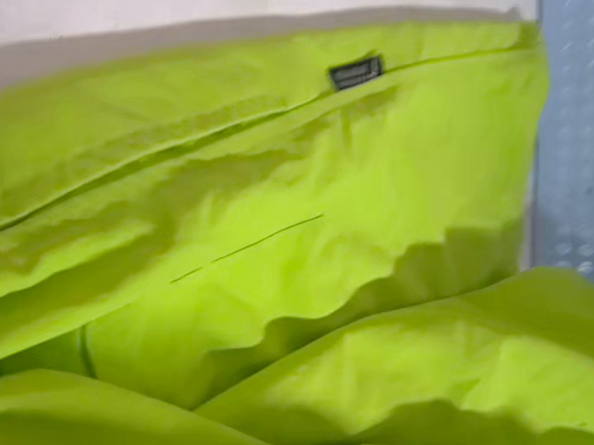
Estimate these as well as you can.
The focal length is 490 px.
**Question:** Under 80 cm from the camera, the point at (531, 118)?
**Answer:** yep

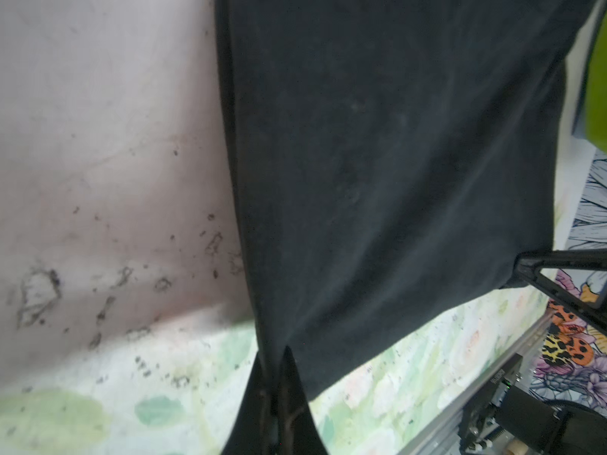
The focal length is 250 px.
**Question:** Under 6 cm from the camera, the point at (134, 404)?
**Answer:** nope

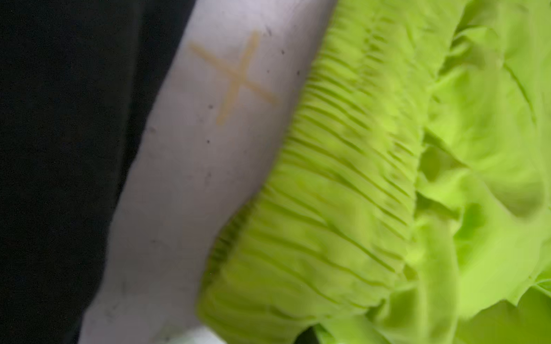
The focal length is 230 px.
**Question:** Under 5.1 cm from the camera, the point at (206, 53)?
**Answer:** nope

